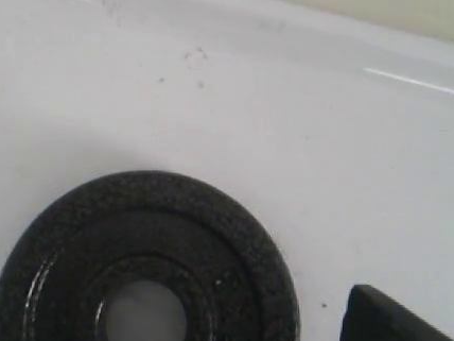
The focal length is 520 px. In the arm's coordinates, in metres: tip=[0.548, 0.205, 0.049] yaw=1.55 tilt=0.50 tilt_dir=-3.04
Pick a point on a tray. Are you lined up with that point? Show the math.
Tray: at (147, 87)
Spot straight below the gripper: (169, 305)
Offset right in the image ~ -0.008 m
Offset up in the image ~ 0.072 m
Image right, in the arm's axes = (cos(yaw), sin(yaw)) = (cos(1.55), sin(1.55)) = (0.021, 1.000)
Image up, in the arm's axes = (-sin(yaw), cos(yaw)) = (-1.000, 0.021)
Move = offset right * image right + offset up * image up = -0.008 * (0.021, 1.000) + 0.072 * (-1.000, 0.021) = (-0.072, -0.006) m
Target = tip + move = (0.548, 0.205) + (-0.072, -0.006) = (0.476, 0.199) m
Distance to move = sqrt((-0.072)**2 + (-0.006)**2) = 0.072 m
Lined up (within 0.02 m)? 0.072 >= 0.02, so no
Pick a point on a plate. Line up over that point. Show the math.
Plate: at (247, 299)
Spot straight below the gripper: (169, 305)
Offset right in the image ~ 0.023 m
Offset up in the image ~ 0.003 m
Image right, in the arm's axes = (cos(yaw), sin(yaw)) = (cos(1.55), sin(1.55)) = (0.021, 1.000)
Image up, in the arm's axes = (-sin(yaw), cos(yaw)) = (-1.000, 0.021)
Move = offset right * image right + offset up * image up = 0.023 * (0.021, 1.000) + 0.003 * (-1.000, 0.021) = (-0.003, 0.023) m
Target = tip + move = (0.548, 0.205) + (-0.003, 0.023) = (0.545, 0.228) m
Distance to move = sqrt((-0.003)**2 + 0.023**2) = 0.023 m
Lined up before moving (within 0.02 m)? 0.023 >= 0.02, so no
